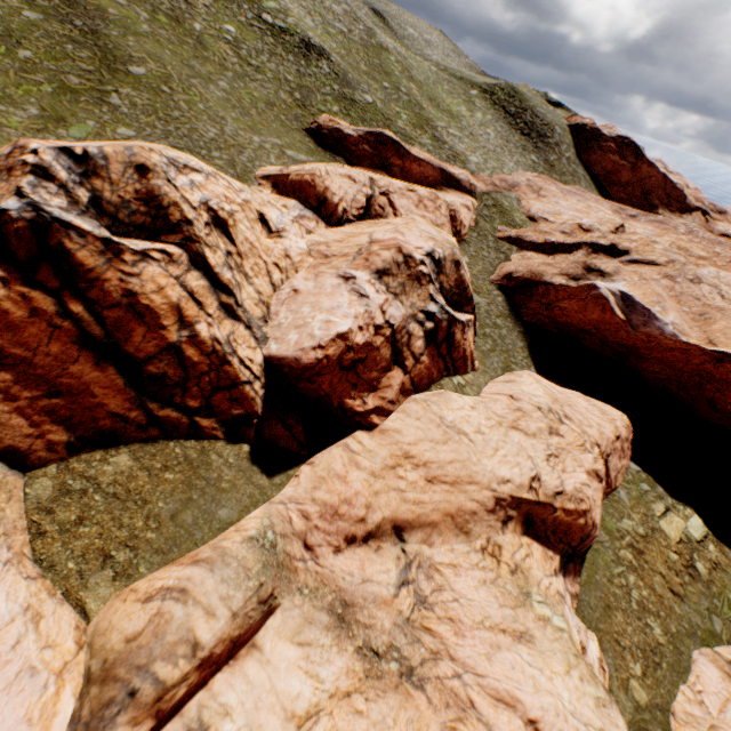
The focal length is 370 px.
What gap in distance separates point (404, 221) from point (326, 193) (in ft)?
19.7

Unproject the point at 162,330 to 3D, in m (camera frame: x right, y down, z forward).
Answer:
(-8.02, -1.38, 14.45)

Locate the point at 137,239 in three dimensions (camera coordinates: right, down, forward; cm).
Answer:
(-924, -512, 1482)

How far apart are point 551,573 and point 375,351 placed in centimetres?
1332

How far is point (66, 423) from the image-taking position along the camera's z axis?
13.5 m

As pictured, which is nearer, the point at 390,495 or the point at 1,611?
the point at 1,611

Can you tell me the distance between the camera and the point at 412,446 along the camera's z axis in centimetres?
1789

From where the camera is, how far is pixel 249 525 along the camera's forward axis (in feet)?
46.6

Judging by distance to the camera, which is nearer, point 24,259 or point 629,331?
point 24,259

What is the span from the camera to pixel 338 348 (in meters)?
16.8

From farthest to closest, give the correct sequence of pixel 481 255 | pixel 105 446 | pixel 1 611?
pixel 481 255, pixel 105 446, pixel 1 611

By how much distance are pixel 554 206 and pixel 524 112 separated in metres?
24.1

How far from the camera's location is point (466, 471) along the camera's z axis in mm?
18109

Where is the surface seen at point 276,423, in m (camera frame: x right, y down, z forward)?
(-4.21, 2.74, 17.38)

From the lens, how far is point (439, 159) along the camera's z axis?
40438 millimetres

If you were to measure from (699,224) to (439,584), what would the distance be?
77479 mm

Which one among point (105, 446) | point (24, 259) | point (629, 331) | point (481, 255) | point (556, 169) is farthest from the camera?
point (556, 169)

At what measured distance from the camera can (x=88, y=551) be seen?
495 inches

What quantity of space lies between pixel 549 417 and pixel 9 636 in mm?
24334

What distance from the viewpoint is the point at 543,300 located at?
30781mm

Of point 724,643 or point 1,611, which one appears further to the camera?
point 724,643

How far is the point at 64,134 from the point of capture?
21422 mm

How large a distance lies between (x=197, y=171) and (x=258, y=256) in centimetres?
455
